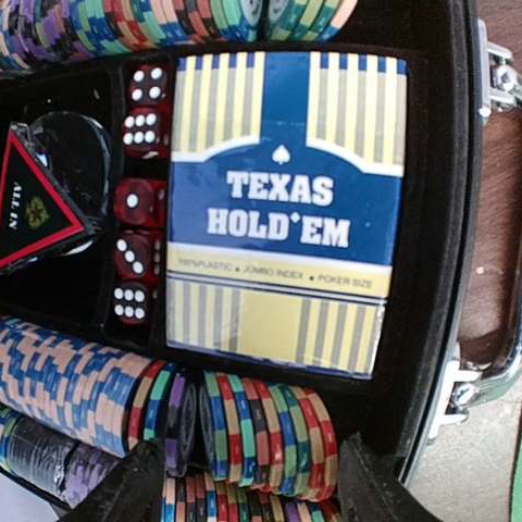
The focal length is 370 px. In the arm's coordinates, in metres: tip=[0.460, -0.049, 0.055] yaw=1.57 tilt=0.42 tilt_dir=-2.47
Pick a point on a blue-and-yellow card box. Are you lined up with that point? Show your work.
Blue-and-yellow card box: at (287, 157)
Where the gripper would land: (251, 453)
Offset right in the image ≈ 0.008 m
Offset up in the image ≈ 0.082 m
Image right, in the arm's axes = (cos(yaw), sin(yaw)) = (cos(1.57), sin(1.57)) = (0.001, 1.000)
Image up, in the arm's axes = (-sin(yaw), cos(yaw)) = (-1.000, 0.001)
Move = offset right × image right + offset up × image up = 0.008 × (0.001, 1.000) + 0.082 × (-1.000, 0.001) = (-0.082, 0.008) m
Goal = tip + move = (0.460, -0.049) + (-0.082, 0.008) = (0.378, -0.041) m
Length of the move = √((-0.082)² + 0.008²) = 0.082 m
Lined up (within 0.02 m)? 0.082 ≥ 0.02, so no
